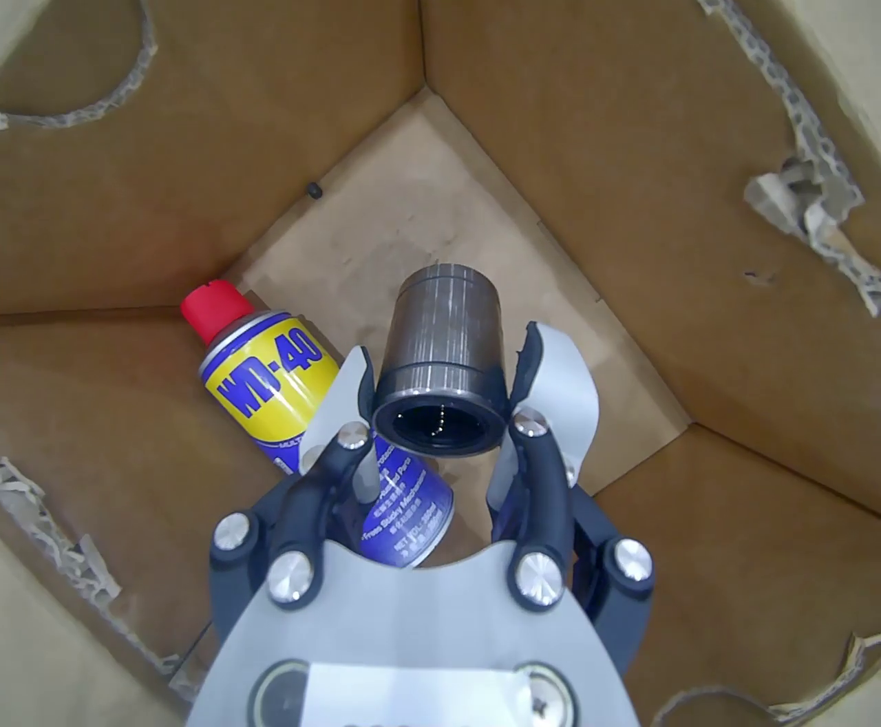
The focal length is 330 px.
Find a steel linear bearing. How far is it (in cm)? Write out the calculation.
Pixel: (445, 310)
Opposite edges: (431, 455), (469, 267)
Apparent size = sqrt((469 - 431)^2 + (455 - 267)^2) = 192 px
True size: about 7.3 cm
Distance from the camera = focal length * true size / apparent size = 330 * 7.3 / 192 = 12.5 cm
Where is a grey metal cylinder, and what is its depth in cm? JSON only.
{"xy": [445, 358], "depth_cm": 10.4}
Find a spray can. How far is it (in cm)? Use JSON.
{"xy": [263, 365], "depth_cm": 16.7}
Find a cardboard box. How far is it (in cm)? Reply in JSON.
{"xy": [584, 172], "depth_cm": 13.9}
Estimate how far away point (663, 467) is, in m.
0.211
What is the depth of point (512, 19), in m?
0.107
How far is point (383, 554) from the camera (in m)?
0.173
